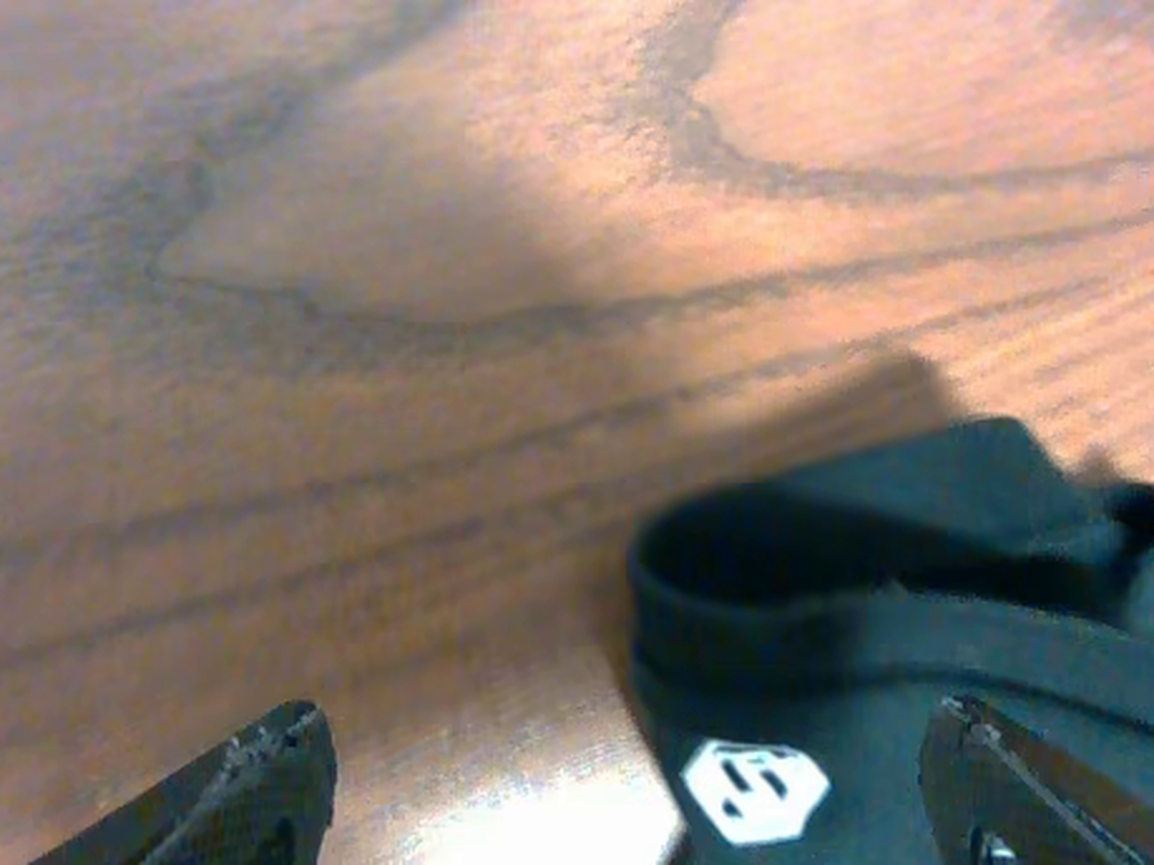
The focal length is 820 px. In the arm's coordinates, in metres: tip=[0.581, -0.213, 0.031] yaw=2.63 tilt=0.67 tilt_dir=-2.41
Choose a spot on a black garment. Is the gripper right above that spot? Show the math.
Black garment: pixel (903, 577)
Spot straight below the gripper: (574, 705)
Offset right in the picture ≈ 0.055 m
Offset up in the picture ≈ 0.020 m
Picture right, in the arm's axes = (cos(yaw), sin(yaw)) = (cos(2.63), sin(2.63)) = (-0.872, 0.490)
Picture up, in the arm's axes = (-sin(yaw), cos(yaw)) = (-0.490, -0.872)
Move = offset right × picture right + offset up × picture up = 0.055 × (-0.872, 0.490) + 0.020 × (-0.490, -0.872) = (-0.058, 0.010) m
Goal = tip + move = (0.581, -0.213) + (-0.058, 0.010) = (0.523, -0.203) m
Distance to move = √((-0.058)² + 0.010²) = 0.059 m
Lined up (within 0.02 m)? 0.059 ≥ 0.02, so no
